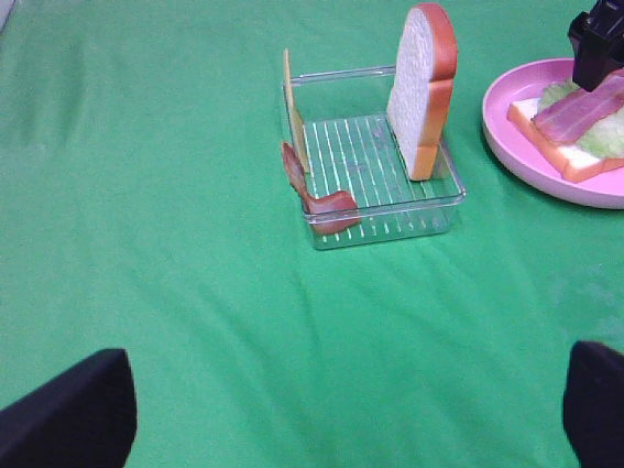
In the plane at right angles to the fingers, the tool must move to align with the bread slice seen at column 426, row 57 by 0.067 metres right and 0.054 metres up.
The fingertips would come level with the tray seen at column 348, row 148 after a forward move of 0.444 metres.
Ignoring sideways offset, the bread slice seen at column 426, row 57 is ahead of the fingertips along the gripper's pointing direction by 0.365 metres.
